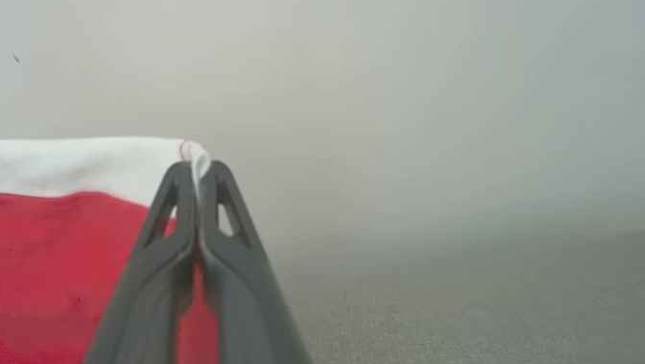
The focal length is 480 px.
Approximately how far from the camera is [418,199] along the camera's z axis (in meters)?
0.57

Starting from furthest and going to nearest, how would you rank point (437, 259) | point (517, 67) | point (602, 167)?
point (437, 259), point (602, 167), point (517, 67)

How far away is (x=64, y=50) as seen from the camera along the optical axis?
1.403 feet

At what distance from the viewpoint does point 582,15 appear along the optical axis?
1.511 feet

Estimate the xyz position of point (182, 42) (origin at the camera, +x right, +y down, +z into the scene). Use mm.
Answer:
(-134, -135, 436)

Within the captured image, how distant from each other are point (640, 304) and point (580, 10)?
0.806 ft

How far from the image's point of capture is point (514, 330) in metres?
0.41

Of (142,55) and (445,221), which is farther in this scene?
(445,221)

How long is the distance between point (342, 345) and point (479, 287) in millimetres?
130

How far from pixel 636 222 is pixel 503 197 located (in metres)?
0.15

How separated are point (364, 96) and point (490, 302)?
0.687 ft

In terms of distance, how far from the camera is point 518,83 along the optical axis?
49.4cm

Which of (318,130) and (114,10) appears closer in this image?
(114,10)

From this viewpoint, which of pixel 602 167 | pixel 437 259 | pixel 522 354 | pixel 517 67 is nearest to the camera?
pixel 522 354

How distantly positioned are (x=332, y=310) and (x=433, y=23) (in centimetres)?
27.4

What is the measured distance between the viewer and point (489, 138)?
1.729 feet

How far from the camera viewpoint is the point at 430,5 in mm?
441

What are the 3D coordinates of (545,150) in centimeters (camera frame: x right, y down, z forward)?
(22.2, -3.5, 54.1)

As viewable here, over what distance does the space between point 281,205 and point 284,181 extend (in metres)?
0.03

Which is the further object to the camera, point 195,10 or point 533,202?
point 533,202

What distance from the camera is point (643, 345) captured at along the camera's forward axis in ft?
1.28

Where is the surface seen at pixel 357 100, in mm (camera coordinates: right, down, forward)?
(34, -82, 490)

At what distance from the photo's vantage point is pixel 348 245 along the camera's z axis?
0.60 metres
